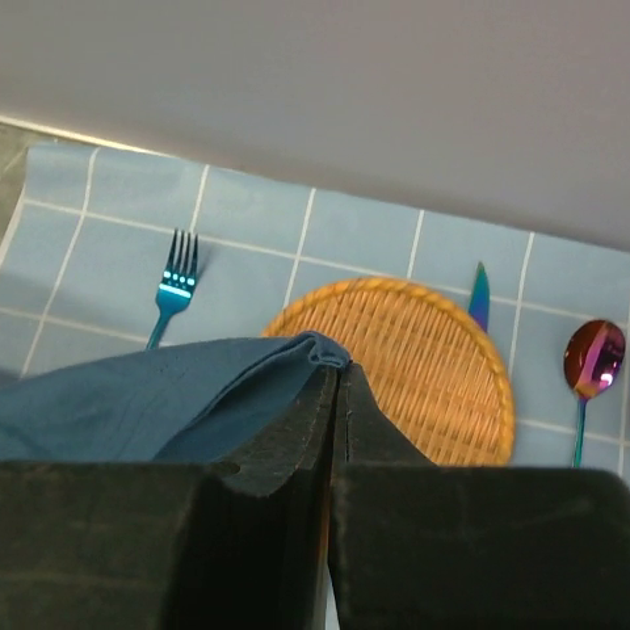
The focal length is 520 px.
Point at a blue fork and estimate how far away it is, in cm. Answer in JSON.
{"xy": [177, 285], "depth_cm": 36.4}
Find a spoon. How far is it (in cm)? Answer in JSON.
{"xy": [593, 355], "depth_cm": 34.2}
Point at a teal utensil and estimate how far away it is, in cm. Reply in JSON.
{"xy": [481, 295], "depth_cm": 37.2}
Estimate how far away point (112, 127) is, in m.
0.391
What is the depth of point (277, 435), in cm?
9.1
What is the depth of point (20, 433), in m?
0.302
